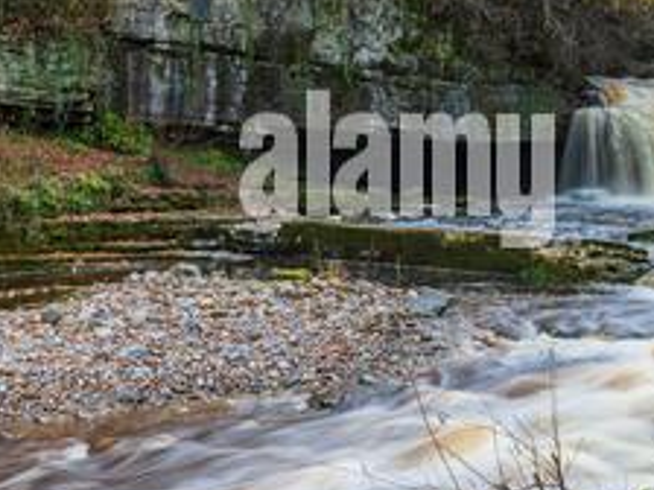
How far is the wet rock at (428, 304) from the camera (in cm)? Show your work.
Endpoints: (409, 297), (454, 297)
Real size ≈ 41.2 cm
Apparent size = 454 - 409 = 45 px
Focal length ≈ 1040 px
Distance from the camera = focal length · real size / apparent size = 1040 · 41.2 / 45 = 952.2 cm
